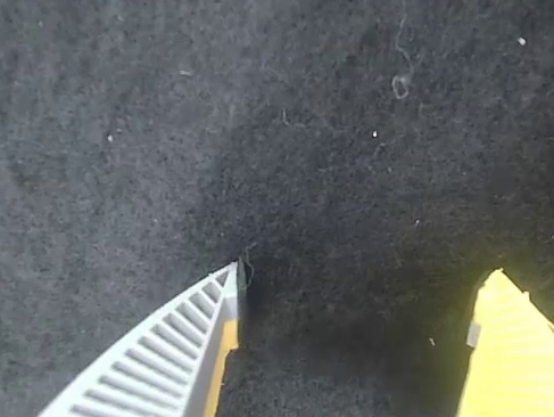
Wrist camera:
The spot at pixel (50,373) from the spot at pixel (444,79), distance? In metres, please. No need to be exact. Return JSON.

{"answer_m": 0.12}

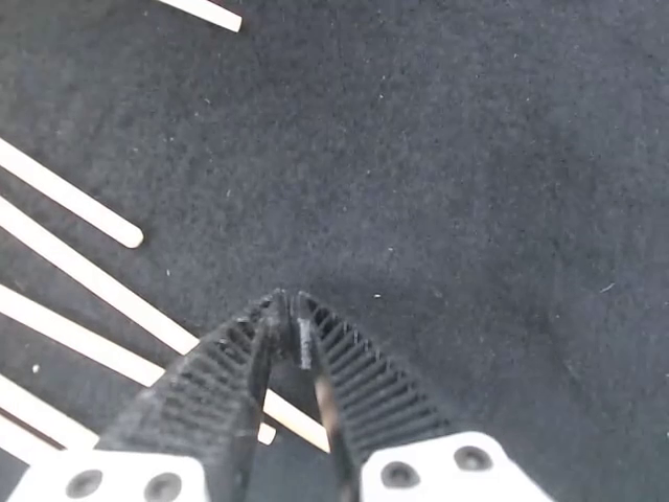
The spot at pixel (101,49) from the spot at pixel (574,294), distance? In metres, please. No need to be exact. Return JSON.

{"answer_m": 0.17}

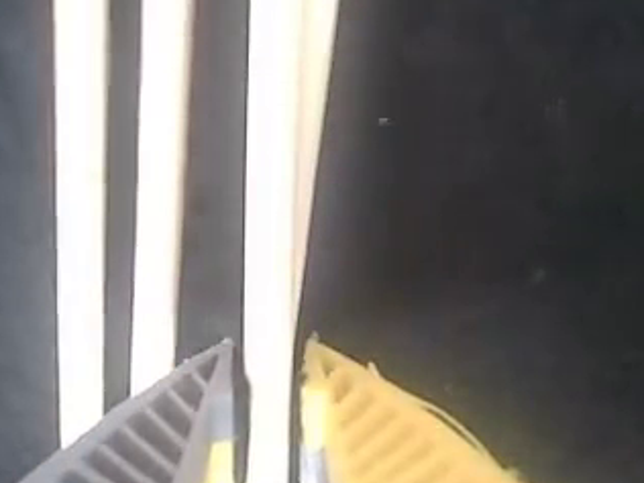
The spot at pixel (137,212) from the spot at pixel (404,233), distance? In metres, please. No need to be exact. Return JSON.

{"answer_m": 0.04}

